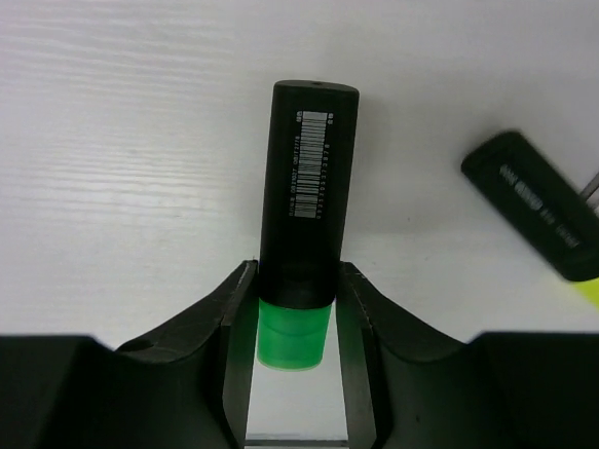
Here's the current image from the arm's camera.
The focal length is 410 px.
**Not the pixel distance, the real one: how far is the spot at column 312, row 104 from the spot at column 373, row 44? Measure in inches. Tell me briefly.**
Around 1.7 inches, point to point.

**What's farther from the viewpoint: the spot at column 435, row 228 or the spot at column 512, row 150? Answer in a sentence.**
I think the spot at column 435, row 228.

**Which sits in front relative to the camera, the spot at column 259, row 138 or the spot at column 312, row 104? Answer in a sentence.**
The spot at column 312, row 104 is in front.

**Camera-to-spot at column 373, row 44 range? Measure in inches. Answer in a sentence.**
It's 5.3 inches away.

